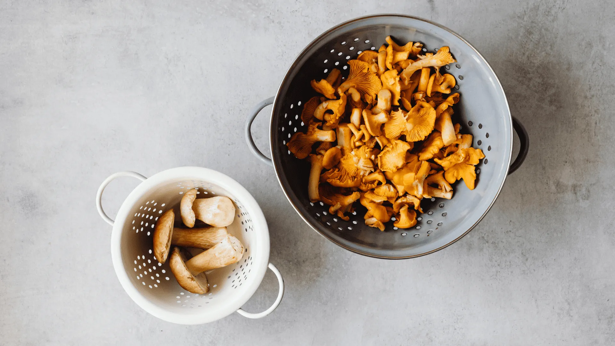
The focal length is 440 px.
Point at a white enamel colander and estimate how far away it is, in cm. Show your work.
Location: (159, 275)
Edge pixels: (100, 187), (275, 307)
Size in the image = sqrt((275 - 100)^2 + (307 - 187)^2) = 212 px
Actual size ≈ 24.5 cm
Depth = focal length * actual size / size in the image = 440 * 24.5 / 212 = 50.8 cm
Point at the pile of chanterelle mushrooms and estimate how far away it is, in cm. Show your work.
Location: (386, 136)
Edge pixels: (338, 215), (441, 47)
Size in the image = sqrt((441 - 338)^2 + (215 - 47)^2) = 197 px
Actual size ≈ 23.2 cm
Depth = focal length * actual size / size in the image = 440 * 23.2 / 197 = 51.8 cm
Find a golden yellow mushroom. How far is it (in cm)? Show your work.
Location: (429, 62)
Edge pixels: (400, 74), (450, 53)
Size in the image = sqrt((450 - 400)^2 + (74 - 53)^2) = 54 px
Actual size ≈ 6.1 cm
Depth = focal length * actual size / size in the image = 440 * 6.1 / 54 = 49.7 cm
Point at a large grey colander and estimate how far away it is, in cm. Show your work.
Location: (470, 115)
Edge pixels: (278, 90), (504, 179)
Size in the image = sqrt((504 - 278)^2 + (179 - 90)^2) = 243 px
Actual size ≈ 27.7 cm
Depth = focal length * actual size / size in the image = 440 * 27.7 / 243 = 50.2 cm
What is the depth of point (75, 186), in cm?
59.7
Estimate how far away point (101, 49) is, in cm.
59.4
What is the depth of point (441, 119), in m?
0.52
